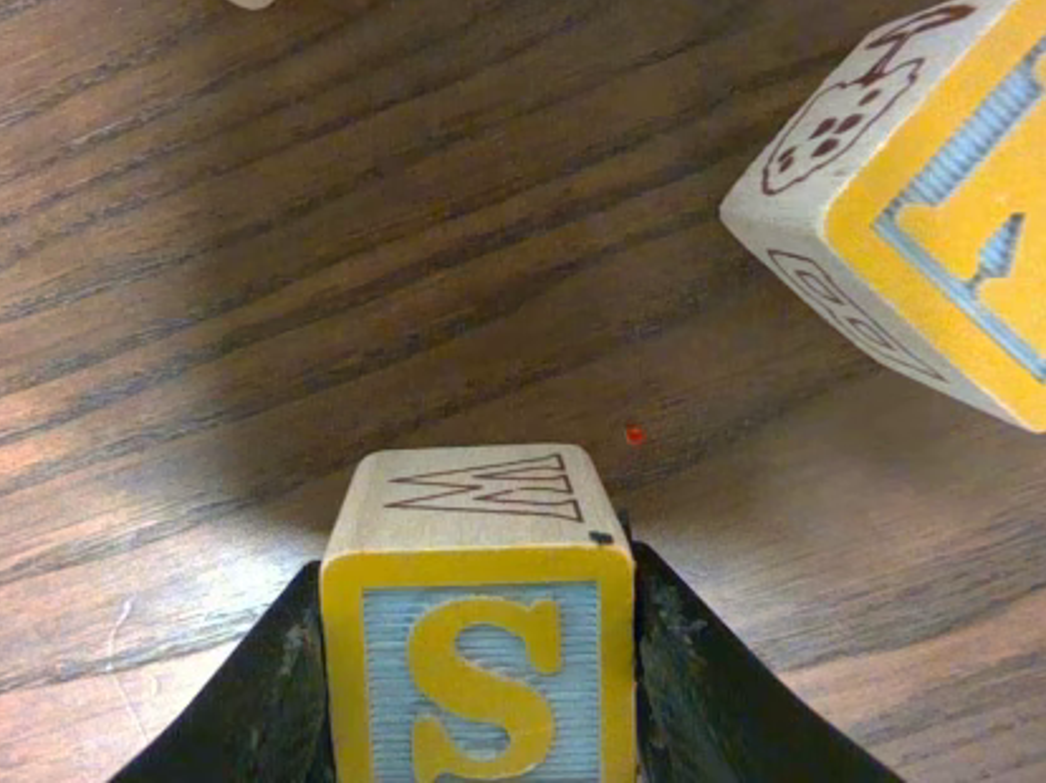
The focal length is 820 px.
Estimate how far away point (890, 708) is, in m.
0.112
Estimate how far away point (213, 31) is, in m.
0.098
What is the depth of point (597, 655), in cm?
7.7
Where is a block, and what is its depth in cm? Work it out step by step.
Location: (478, 559)
Edge pixels: (324, 617), (633, 612)
Apparent size = √((633 − 324)² + (617 − 612)²) = 309 px
Actual size ≈ 2.9 cm
Depth = focal length × actual size ÷ apparent size = 820 × 2.9 ÷ 309 = 7.7 cm
